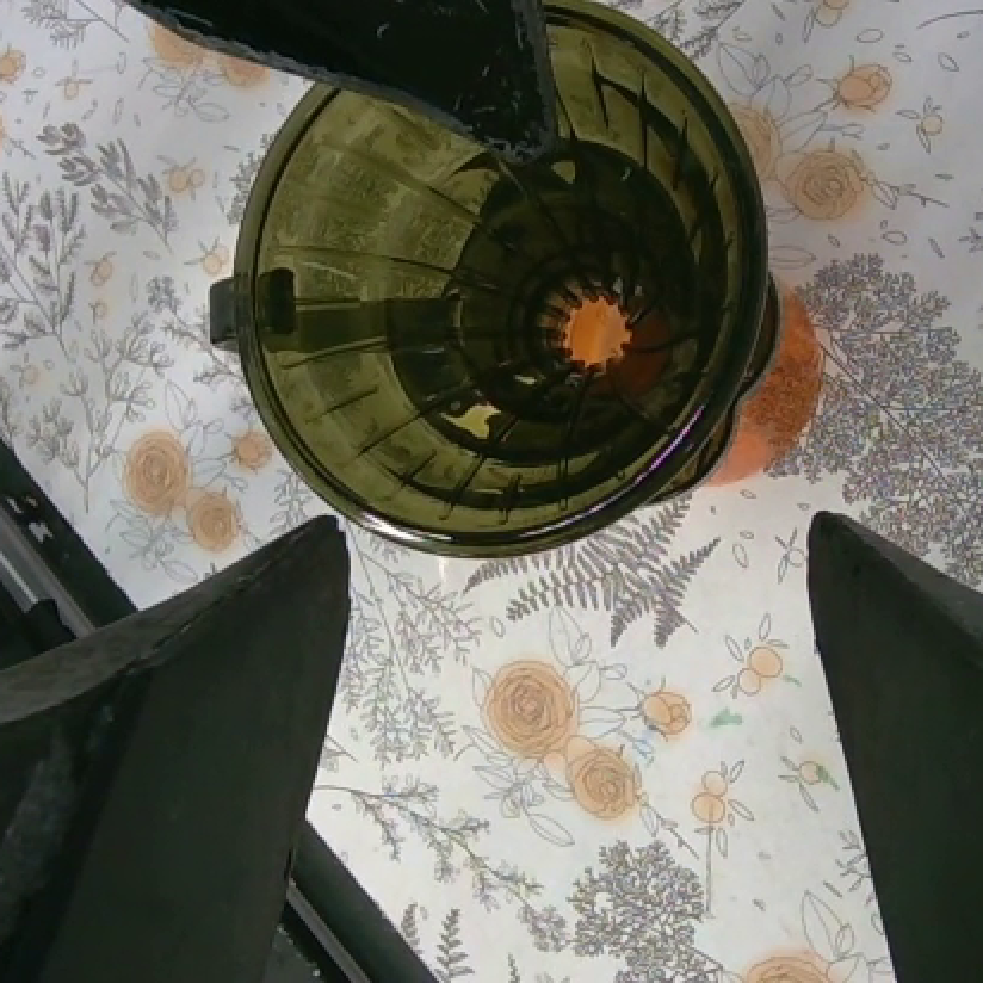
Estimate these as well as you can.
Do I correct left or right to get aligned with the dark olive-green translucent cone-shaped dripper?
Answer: Left
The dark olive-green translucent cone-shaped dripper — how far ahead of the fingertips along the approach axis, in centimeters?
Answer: 8 cm
